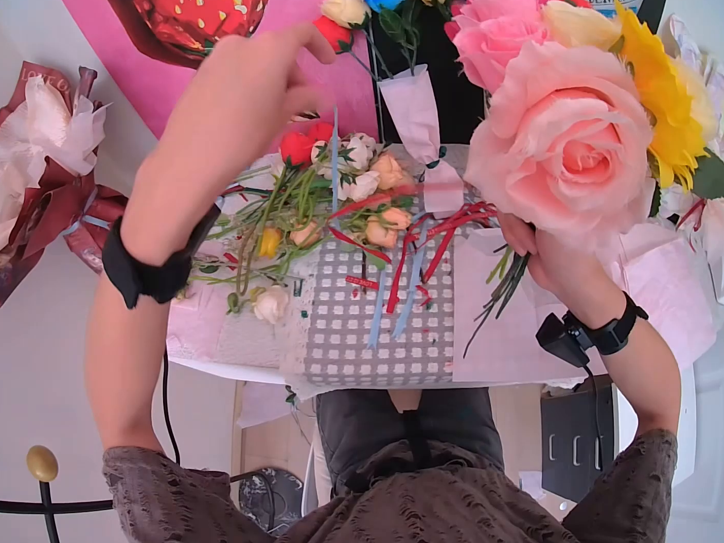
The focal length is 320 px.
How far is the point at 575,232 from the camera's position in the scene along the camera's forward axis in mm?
126

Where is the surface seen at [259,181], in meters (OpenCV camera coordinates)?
(-0.181, -0.161, 0.529)

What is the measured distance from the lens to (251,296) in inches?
16.04

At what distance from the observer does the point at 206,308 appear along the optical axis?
0.435 m

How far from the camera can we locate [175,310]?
17.04 inches

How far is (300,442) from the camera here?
1.119 m

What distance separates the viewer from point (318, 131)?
0.493 meters

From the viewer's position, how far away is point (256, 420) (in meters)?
1.135

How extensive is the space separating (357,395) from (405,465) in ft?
0.678

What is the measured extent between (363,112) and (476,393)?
2.015 feet

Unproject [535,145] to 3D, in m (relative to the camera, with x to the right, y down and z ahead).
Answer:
(0.065, -0.047, 0.099)

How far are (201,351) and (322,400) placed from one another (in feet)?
1.127

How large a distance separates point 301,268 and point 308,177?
132mm

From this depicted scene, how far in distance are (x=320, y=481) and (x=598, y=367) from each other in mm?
611

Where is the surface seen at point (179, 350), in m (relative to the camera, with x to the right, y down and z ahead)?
(-0.277, 0.119, 0.413)

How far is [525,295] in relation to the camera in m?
0.386

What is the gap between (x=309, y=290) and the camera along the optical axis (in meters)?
0.437

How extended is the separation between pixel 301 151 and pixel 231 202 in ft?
0.556
